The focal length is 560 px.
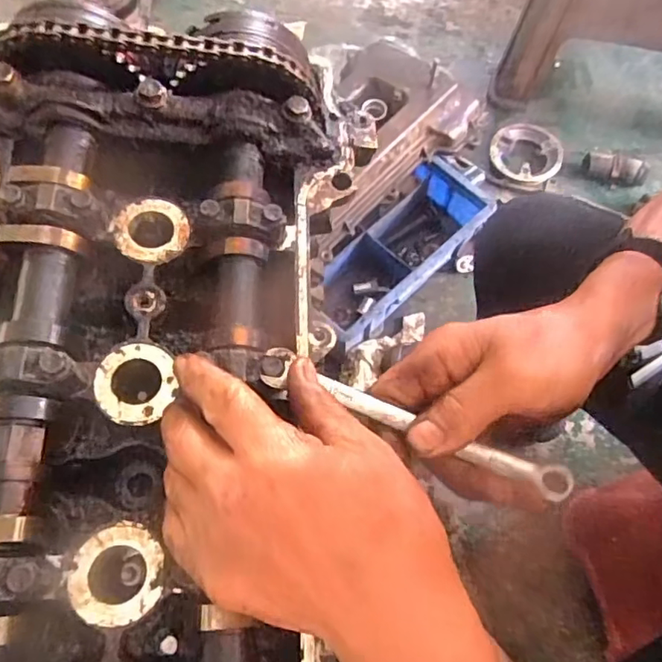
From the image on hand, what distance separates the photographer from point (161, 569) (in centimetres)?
24.7

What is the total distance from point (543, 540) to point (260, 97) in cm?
66.1

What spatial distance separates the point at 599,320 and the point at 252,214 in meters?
0.182

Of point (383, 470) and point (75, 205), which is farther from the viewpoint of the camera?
point (75, 205)

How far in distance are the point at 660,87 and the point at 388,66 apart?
600 millimetres

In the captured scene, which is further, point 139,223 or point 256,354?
point 139,223

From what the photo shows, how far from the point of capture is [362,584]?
0.198 metres

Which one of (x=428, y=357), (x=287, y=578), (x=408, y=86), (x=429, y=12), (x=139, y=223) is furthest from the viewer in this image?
(x=429, y=12)

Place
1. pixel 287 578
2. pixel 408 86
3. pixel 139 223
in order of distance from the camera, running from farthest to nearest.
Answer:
pixel 408 86
pixel 139 223
pixel 287 578

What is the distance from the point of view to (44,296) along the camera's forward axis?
283 mm

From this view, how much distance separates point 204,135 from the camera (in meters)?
0.324

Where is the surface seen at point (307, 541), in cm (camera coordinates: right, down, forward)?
(-0.8, 7.4, 19.7)

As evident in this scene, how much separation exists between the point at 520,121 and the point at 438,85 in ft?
1.026

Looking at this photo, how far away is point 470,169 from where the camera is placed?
938 mm

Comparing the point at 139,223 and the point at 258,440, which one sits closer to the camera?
the point at 258,440

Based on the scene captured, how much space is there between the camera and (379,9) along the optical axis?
3.618 feet

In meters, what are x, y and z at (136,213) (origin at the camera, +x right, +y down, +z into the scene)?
(-0.108, -0.065, 0.311)

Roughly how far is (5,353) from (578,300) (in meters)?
0.285

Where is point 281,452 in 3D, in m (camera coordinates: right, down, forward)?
(-0.018, 0.044, 0.203)

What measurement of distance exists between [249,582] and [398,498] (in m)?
0.062

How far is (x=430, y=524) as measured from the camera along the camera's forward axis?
0.214 meters

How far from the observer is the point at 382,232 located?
875 mm

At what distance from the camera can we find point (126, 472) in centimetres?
30.4
